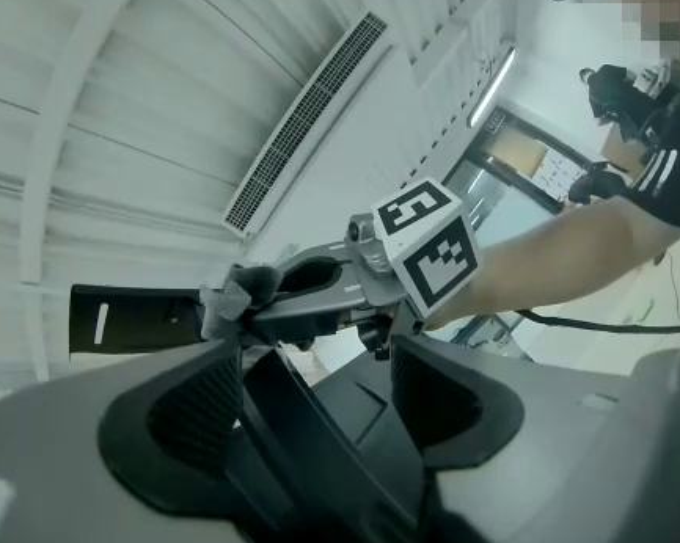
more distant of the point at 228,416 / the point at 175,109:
point at 175,109
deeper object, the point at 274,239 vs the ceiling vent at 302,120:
point at 274,239
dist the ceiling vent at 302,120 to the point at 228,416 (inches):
48.4
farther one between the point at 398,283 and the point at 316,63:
point at 316,63
